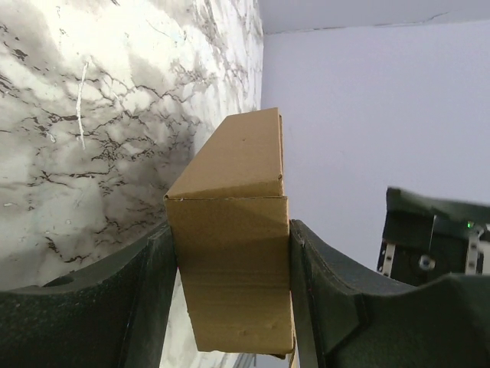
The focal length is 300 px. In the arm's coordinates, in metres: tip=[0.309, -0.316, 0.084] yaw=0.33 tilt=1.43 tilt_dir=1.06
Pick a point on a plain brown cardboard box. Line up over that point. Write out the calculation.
Plain brown cardboard box: pixel (227, 202)
Spot straight below the gripper: (99, 219)
Gap right in the picture ≈ -0.021 m, after correcting for the viewing angle (in raw pixels, the point is right of the landing spot)
Gap up in the picture ≈ 0.016 m
Picture right, in the arm's axes = (cos(yaw), sin(yaw)) = (cos(0.33), sin(0.33)) = (0.946, 0.324)
Picture up, in the arm's axes = (-sin(yaw), cos(yaw)) = (-0.324, 0.946)
Move = gap right × picture right + gap up × picture up = -0.021 × (0.946, 0.324) + 0.016 × (-0.324, 0.946) = (-0.025, 0.008) m
New position = tip + move = (0.309, -0.316) + (-0.025, 0.008) = (0.284, -0.308) m
Length of the move = √((-0.025)² + 0.008²) = 0.026 m
Lined up to begin with (within 0.02 m)? 0.026 ≥ 0.02, so no
